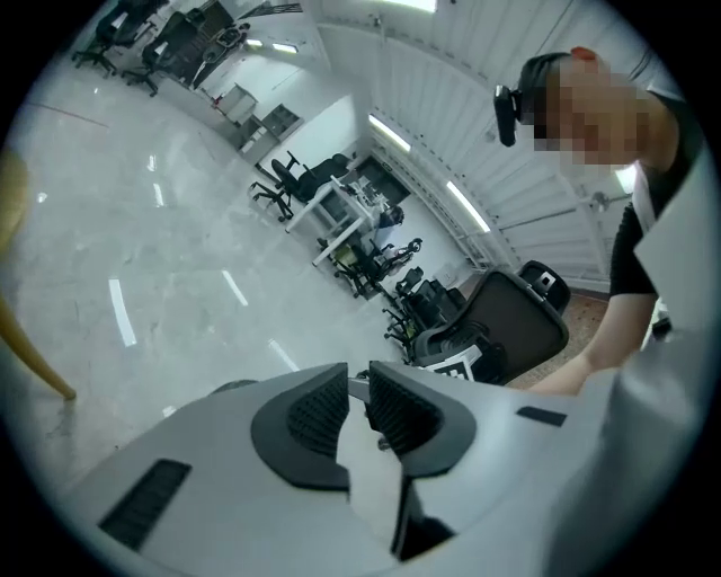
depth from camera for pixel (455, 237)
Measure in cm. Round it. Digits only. 383
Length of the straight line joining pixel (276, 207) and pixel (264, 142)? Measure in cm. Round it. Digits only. 156
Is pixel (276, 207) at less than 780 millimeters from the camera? nope
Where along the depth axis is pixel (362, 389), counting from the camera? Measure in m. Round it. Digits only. 0.21
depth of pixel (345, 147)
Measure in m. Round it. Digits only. 3.42
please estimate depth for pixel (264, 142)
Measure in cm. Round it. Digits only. 215
